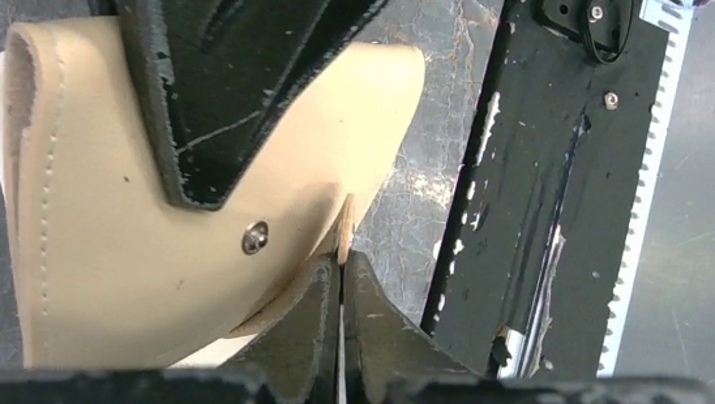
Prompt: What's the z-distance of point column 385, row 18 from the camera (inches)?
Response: About 12.5 inches.

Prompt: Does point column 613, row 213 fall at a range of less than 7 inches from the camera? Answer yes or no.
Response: No.

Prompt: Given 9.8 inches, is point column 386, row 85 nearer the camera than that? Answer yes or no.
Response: Yes.

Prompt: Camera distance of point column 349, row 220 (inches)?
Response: About 6.1 inches.

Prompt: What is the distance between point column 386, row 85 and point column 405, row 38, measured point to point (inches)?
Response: About 7.2 inches.

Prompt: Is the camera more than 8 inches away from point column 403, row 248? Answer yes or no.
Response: Yes.

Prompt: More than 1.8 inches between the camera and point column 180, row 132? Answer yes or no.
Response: Yes.

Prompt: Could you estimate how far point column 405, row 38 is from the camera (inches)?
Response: About 12.6 inches.

